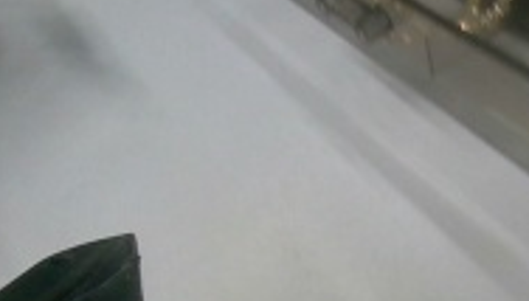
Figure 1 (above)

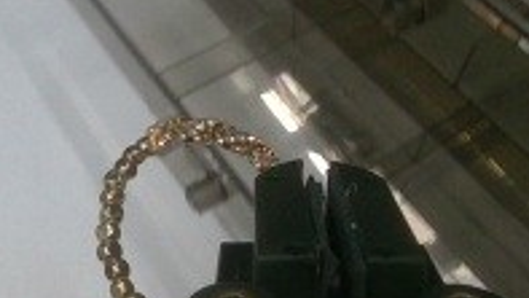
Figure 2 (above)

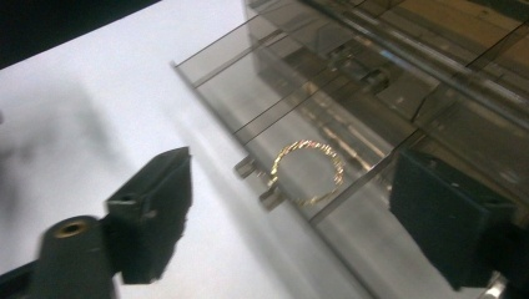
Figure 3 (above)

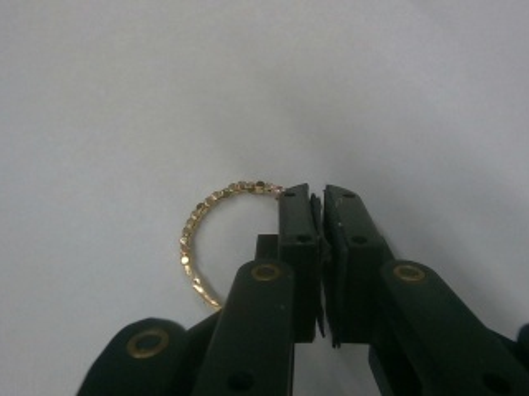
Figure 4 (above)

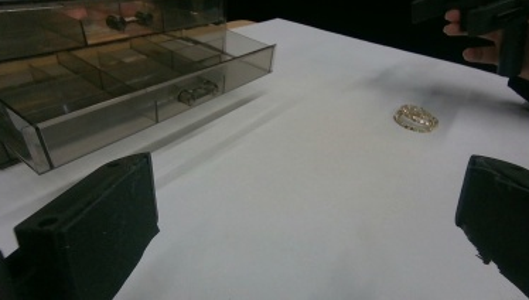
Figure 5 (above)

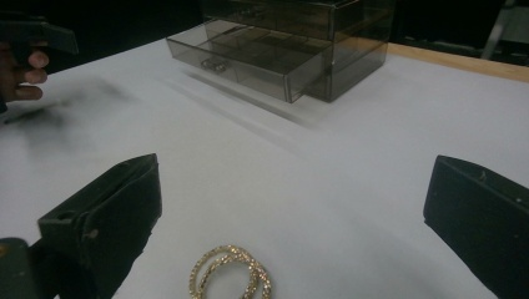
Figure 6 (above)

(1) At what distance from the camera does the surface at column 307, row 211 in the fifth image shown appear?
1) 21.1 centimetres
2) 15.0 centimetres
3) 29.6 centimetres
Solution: 1
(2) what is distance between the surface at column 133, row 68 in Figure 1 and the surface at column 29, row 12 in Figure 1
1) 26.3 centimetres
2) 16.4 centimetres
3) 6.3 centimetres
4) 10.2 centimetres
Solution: 4
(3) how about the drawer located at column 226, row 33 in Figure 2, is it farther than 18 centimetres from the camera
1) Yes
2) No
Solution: 1
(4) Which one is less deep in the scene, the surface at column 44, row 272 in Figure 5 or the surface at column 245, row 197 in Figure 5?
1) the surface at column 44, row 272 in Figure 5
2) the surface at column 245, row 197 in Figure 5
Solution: 1
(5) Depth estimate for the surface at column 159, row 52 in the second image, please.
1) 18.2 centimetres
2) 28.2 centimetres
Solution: 2
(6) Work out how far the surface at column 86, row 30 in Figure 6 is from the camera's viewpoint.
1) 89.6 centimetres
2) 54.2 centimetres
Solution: 2
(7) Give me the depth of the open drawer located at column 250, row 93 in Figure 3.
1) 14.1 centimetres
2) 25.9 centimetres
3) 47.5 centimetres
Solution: 2
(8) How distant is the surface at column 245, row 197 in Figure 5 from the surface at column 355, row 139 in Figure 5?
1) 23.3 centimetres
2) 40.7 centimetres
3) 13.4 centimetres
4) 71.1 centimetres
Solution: 3
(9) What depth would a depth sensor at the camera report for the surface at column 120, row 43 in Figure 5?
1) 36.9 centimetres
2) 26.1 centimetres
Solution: 2
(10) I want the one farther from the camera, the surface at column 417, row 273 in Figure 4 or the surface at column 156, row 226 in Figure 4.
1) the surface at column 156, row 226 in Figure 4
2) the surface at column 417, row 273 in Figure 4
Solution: 1
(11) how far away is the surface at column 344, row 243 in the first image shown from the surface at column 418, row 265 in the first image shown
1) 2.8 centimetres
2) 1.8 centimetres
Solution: 1
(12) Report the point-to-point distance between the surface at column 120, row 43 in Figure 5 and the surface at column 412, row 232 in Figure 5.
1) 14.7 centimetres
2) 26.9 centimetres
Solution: 2
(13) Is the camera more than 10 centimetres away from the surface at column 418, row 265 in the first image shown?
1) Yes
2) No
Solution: 1
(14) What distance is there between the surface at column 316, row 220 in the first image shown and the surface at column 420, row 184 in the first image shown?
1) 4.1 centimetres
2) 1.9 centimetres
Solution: 1
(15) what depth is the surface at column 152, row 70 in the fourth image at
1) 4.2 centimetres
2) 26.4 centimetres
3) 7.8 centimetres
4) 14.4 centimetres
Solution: 4
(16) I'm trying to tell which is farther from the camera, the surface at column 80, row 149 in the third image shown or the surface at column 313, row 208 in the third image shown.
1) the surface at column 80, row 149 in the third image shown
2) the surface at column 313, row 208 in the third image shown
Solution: 1
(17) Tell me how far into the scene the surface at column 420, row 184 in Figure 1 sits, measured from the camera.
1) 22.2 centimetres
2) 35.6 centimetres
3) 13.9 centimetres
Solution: 1
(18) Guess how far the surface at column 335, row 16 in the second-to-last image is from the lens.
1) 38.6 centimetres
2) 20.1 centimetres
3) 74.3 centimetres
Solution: 3
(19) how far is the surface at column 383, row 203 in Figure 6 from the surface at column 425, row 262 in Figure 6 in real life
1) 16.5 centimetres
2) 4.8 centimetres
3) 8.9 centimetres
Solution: 2
